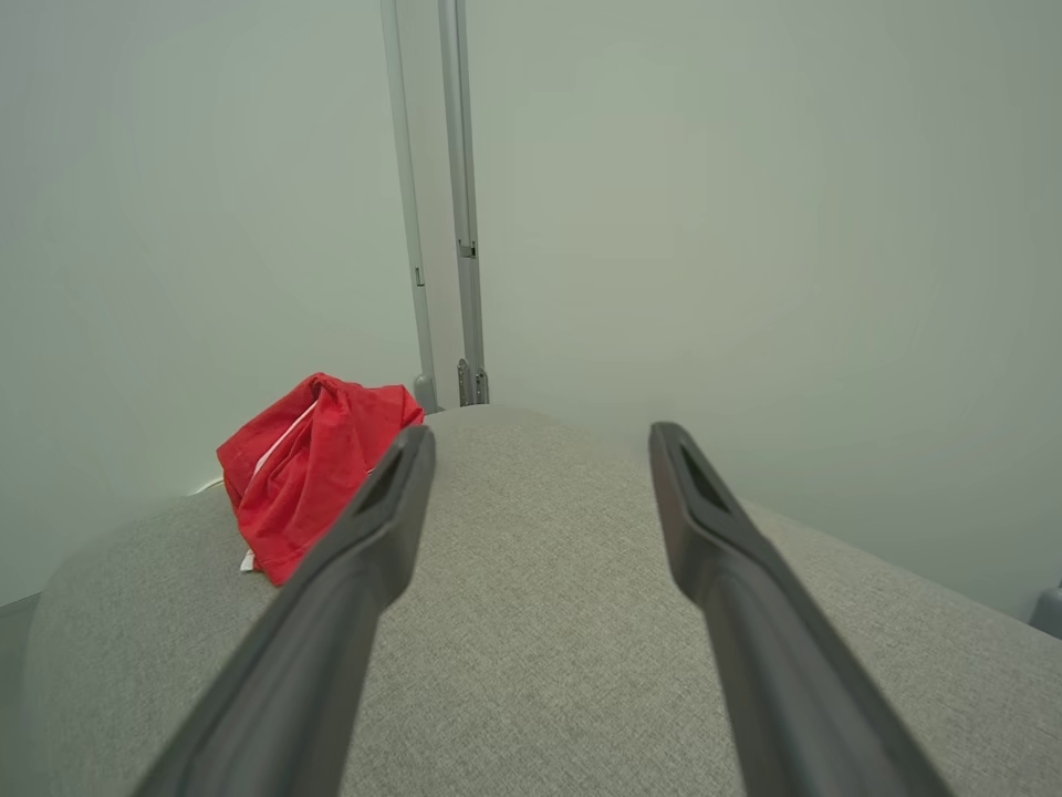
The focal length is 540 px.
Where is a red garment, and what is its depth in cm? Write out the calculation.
Position in the image: (298, 466)
Endpoints: (240, 528), (361, 386)
Apparent size = √((361 − 240)² + (528 − 386)²) = 187 px
Physical size ≈ 12.8 cm
Depth = focal length × physical size / apparent size = 540 × 12.8 / 187 = 37.0 cm
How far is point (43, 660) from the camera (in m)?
0.328
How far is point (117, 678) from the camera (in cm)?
30.0
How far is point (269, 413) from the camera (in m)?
0.387
